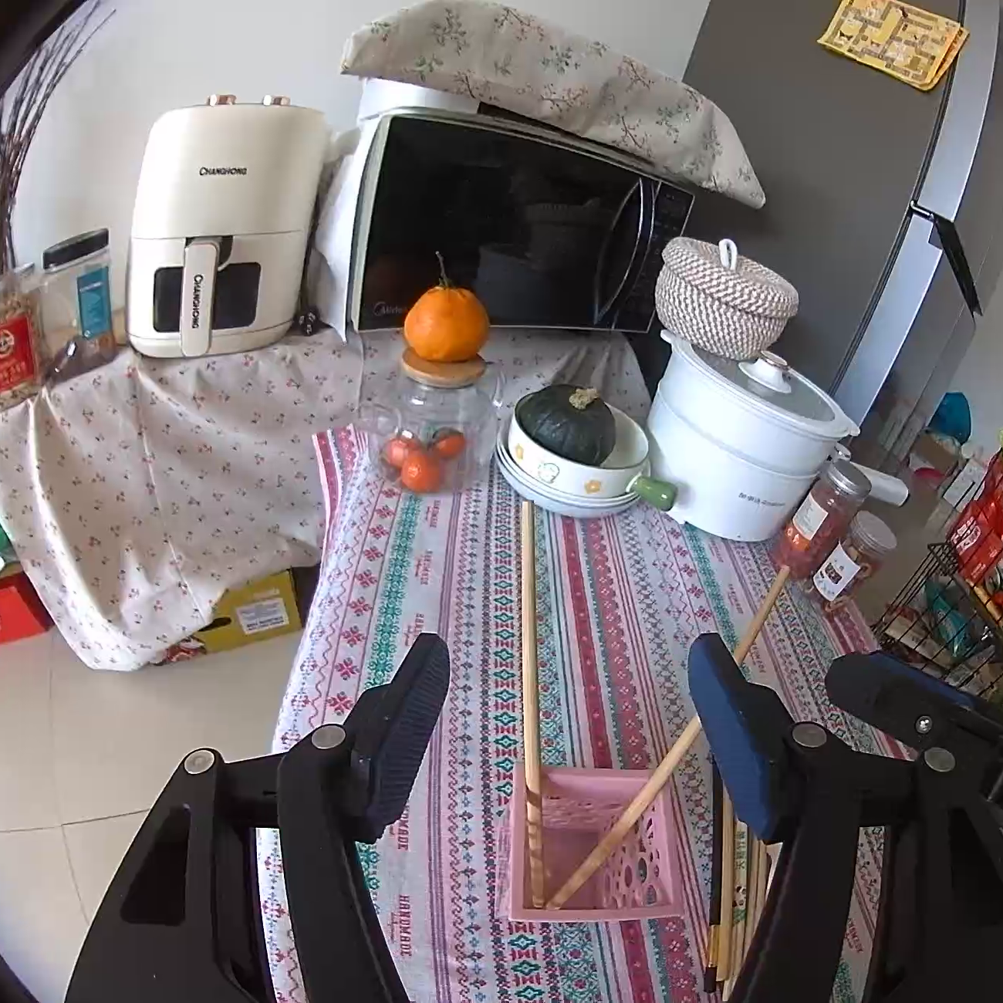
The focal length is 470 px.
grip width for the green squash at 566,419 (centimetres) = 10.4
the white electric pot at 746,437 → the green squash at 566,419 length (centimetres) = 18.1
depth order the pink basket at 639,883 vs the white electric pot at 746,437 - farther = white electric pot
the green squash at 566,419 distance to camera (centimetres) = 45.6
